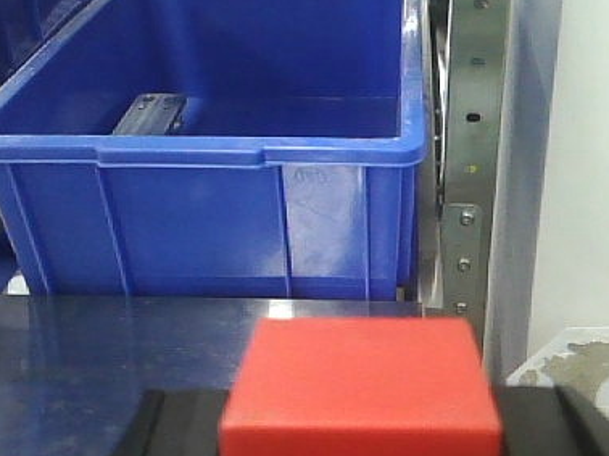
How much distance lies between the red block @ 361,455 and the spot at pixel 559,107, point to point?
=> About 74.7cm apart.
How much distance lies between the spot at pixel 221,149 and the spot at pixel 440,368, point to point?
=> About 48.8cm apart.
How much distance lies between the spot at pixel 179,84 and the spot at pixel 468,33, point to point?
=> About 47.5cm apart.
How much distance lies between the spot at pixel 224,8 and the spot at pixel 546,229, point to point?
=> About 47.3cm apart.
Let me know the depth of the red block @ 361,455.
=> Looks like 8.6cm.
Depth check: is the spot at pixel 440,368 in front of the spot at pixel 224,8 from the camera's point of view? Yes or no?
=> yes
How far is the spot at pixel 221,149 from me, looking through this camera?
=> It's roughly 57.4cm from the lens.
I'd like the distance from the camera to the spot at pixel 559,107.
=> Roughly 77.7cm from the viewpoint.
